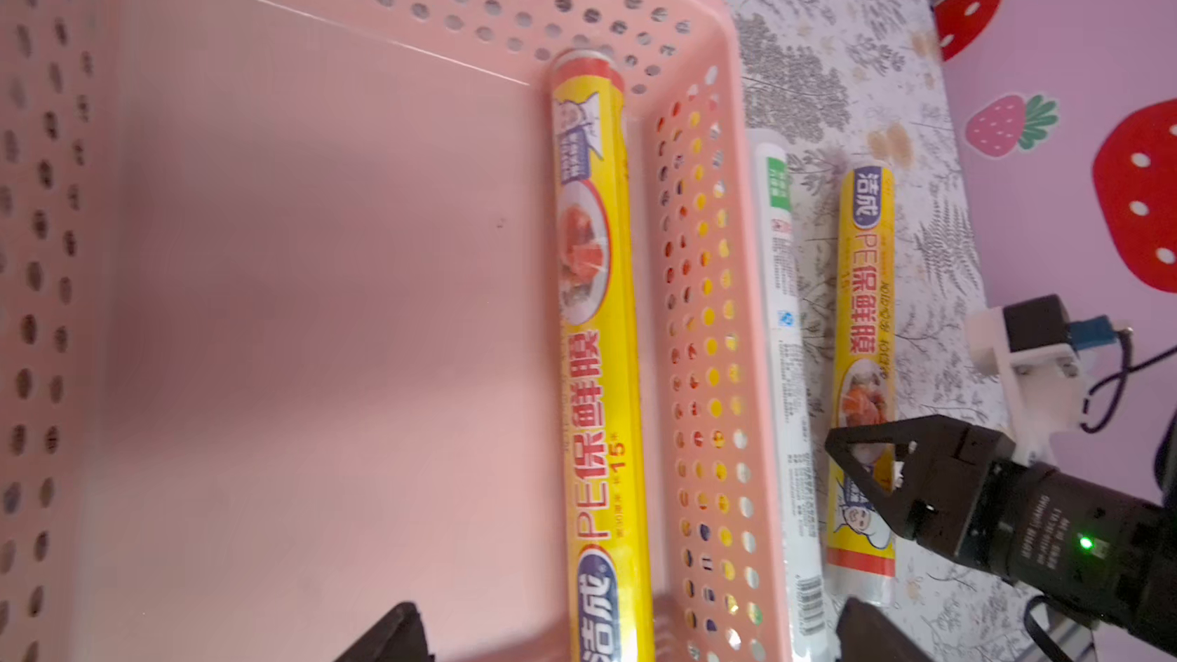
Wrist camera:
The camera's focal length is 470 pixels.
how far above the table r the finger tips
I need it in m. 0.144 m
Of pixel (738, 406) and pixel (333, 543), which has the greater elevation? Pixel (738, 406)
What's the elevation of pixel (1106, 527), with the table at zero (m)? 0.146 m
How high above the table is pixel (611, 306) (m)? 0.035 m
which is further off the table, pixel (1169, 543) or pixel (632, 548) Pixel (1169, 543)
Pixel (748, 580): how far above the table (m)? 0.055 m
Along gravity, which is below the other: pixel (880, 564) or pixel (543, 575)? Pixel (543, 575)
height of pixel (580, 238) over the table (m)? 0.030 m
